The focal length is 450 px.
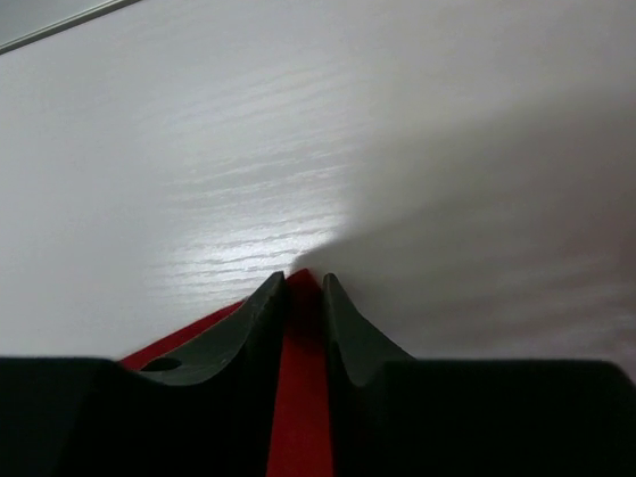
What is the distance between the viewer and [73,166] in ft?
0.56

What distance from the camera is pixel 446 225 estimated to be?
0.14 m

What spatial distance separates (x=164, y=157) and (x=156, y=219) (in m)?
0.02

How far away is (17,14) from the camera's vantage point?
16.7 cm

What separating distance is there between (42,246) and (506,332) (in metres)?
0.18

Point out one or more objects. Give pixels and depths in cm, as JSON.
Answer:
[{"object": "red cloth", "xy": [299, 411], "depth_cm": 16.1}]

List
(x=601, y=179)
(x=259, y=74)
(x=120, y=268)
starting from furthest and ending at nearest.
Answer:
(x=120, y=268) → (x=259, y=74) → (x=601, y=179)

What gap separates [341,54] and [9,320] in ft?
0.58

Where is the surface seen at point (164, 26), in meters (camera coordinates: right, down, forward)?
(-0.053, -0.073, 0.152)

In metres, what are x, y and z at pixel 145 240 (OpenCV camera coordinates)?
(-0.065, 0.001, 0.168)

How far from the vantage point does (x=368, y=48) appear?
5.34 inches

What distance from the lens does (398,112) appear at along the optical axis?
0.14 meters

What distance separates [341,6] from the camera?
0.445ft

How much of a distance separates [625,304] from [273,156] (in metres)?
0.12

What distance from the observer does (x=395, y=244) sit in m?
0.14

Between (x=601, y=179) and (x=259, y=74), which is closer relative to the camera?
(x=601, y=179)

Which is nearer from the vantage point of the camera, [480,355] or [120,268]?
[480,355]

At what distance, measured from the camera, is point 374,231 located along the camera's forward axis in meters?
0.14
